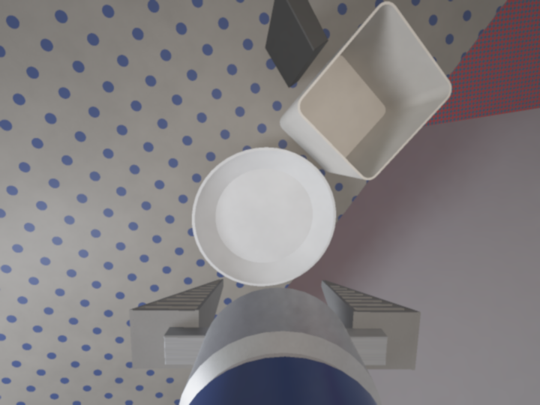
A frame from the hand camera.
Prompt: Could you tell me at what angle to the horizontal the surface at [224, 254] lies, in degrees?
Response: 34

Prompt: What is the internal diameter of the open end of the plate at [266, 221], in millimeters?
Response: 175

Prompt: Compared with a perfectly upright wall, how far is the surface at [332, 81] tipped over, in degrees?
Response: 90

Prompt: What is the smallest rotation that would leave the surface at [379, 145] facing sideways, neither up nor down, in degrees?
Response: 0

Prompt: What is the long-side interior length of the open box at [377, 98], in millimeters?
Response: 108

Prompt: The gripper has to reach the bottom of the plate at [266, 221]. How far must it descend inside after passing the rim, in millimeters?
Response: 17

